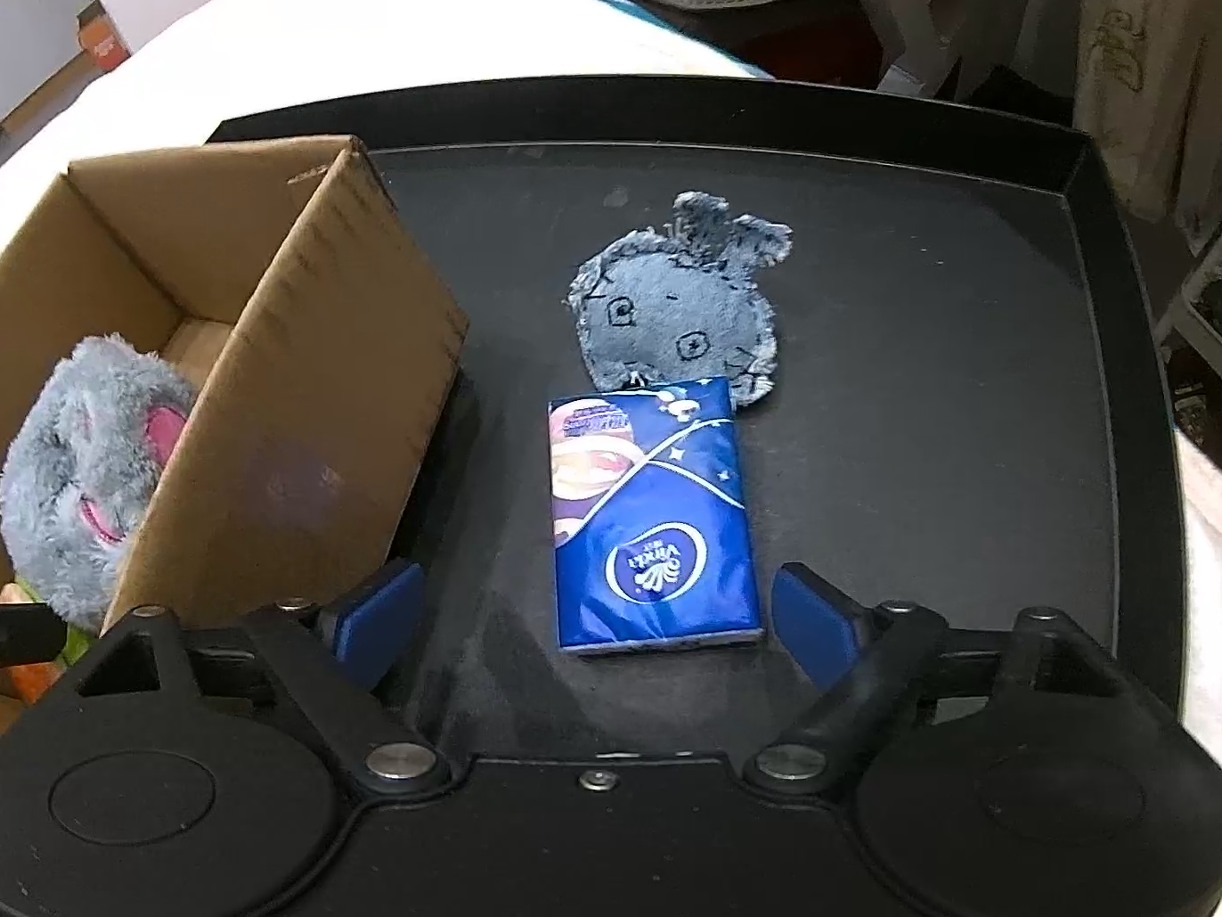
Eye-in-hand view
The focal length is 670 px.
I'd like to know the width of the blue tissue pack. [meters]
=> Just about 0.050 meters.
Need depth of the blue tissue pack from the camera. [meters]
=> About 0.165 meters from the camera.
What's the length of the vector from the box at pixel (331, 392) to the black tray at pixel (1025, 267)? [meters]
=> Somewhere around 0.233 meters.
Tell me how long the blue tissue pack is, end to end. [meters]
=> I'd guess 0.070 meters.
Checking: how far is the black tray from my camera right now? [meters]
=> Estimated at 0.206 meters.
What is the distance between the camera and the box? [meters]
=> 0.145 meters from the camera.
